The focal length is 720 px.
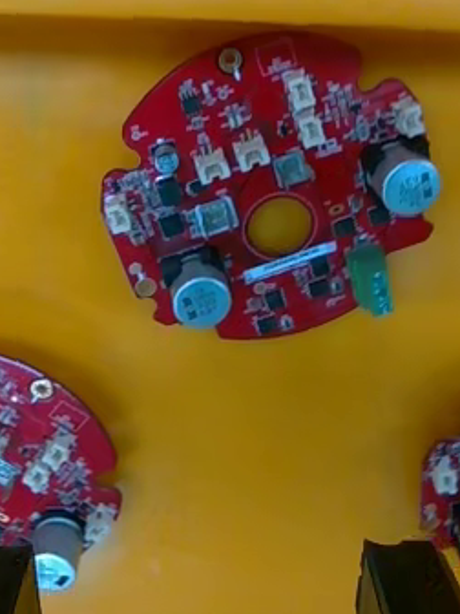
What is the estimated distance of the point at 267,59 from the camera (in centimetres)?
17.8

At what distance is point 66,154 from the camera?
195 mm

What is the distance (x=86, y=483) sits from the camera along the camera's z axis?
0.745 ft

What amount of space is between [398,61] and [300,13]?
2.96 inches

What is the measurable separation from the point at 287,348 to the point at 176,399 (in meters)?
0.039

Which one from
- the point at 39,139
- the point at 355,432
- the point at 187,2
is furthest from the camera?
the point at 355,432

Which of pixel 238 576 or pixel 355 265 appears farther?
pixel 238 576

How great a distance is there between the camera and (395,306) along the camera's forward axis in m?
0.226

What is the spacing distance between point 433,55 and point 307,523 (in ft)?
0.521

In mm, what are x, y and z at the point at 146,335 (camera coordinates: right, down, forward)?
(-25, 8, 220)

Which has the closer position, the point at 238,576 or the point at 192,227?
the point at 192,227

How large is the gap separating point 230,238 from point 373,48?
0.214ft

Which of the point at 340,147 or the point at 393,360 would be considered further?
the point at 393,360

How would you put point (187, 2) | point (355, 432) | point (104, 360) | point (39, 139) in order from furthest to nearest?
point (355, 432) > point (104, 360) > point (39, 139) > point (187, 2)

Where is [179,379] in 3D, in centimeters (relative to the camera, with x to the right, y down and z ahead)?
(-1.6, 2.2, 22.8)

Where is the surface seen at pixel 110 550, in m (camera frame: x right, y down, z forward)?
(-0.041, 0.082, 0.252)

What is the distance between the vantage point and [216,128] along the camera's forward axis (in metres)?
0.185

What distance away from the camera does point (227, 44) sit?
176 mm

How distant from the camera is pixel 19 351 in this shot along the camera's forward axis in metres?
0.218

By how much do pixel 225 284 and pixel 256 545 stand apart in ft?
0.358

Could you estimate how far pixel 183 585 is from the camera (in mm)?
262

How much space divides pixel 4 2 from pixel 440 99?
128 mm

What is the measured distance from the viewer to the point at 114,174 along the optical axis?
18.9 cm
